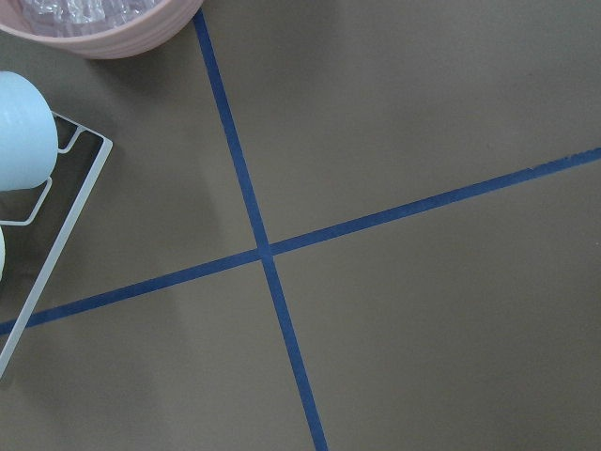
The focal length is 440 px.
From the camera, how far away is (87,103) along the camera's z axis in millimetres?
373

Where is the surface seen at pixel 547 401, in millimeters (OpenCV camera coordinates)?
(202, 142, 357)

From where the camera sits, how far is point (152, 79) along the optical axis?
374 mm

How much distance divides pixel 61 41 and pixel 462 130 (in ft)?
1.002

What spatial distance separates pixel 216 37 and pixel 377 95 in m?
0.147

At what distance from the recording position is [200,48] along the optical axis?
1.230 feet

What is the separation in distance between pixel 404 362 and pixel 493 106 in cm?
22.8

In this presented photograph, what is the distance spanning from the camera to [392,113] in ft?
1.217

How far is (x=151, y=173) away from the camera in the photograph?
0.369 m

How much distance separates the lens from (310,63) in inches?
14.71

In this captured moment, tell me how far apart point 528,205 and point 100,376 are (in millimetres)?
383

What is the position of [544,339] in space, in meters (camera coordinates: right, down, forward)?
(0.201, 0.092, 0.360)

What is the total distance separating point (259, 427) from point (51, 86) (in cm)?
33.8

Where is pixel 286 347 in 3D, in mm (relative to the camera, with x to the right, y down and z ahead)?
(-12, 98, 361)

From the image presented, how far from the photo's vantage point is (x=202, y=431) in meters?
0.358

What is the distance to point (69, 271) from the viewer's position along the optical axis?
1.199ft

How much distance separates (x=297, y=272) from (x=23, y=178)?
20.6 centimetres

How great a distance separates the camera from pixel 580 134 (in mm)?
369
